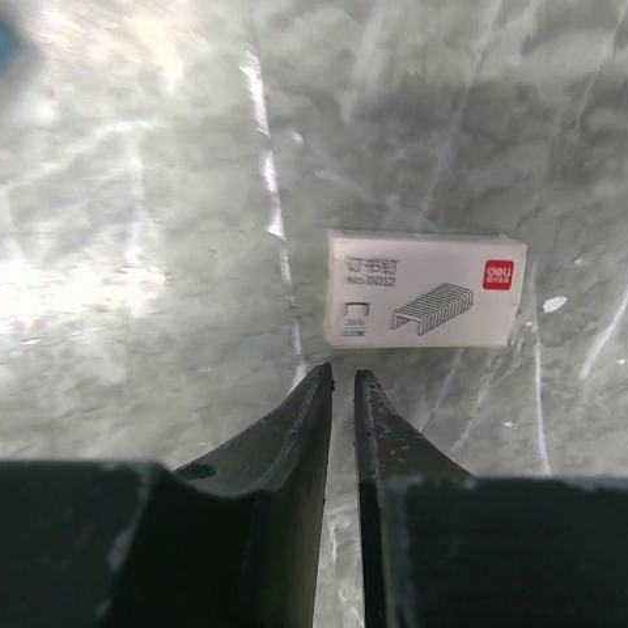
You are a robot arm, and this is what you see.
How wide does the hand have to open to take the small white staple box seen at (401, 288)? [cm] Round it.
Probably around 3 cm.
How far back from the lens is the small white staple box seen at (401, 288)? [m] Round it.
Roughly 0.14 m from the viewpoint.
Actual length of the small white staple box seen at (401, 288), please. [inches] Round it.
That's around 2 in.
